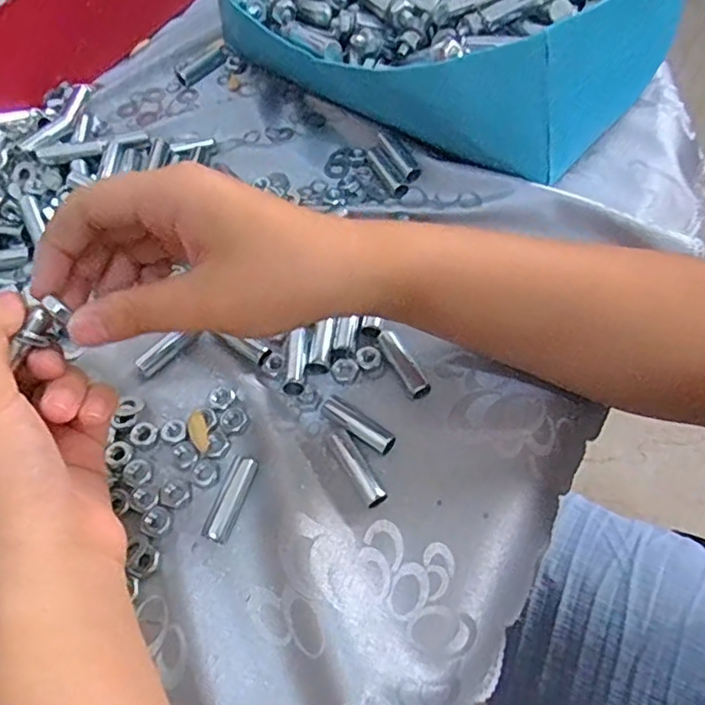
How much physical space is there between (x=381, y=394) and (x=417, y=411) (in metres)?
0.020

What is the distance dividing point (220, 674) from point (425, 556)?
0.097 meters

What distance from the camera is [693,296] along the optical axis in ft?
0.879

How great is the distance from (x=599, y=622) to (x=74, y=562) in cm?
35.5

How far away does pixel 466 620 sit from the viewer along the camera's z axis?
25.5 centimetres

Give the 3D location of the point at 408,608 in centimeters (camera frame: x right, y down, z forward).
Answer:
(2.4, 10.7, 25.5)

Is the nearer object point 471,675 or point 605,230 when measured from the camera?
point 471,675

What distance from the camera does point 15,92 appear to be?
0.440m

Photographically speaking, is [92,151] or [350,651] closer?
[350,651]

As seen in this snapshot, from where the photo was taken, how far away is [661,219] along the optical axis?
1.208 ft

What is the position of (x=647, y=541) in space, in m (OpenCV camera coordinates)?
(0.218, 0.140, 0.450)

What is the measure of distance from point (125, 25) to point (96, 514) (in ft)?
1.405

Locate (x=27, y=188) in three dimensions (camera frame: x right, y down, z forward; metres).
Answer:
(-0.201, -0.102, 0.378)

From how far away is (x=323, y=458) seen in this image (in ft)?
0.957

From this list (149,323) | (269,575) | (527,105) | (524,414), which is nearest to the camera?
(149,323)

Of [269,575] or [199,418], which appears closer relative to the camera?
[269,575]

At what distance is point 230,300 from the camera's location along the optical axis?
0.229 m

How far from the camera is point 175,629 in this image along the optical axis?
0.258m

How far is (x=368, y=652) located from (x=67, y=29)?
0.479 meters

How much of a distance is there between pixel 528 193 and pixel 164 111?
0.891ft

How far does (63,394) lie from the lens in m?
0.227

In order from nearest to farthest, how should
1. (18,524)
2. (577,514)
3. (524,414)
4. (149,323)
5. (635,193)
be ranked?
(18,524)
(149,323)
(524,414)
(635,193)
(577,514)

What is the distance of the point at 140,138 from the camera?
0.408 metres
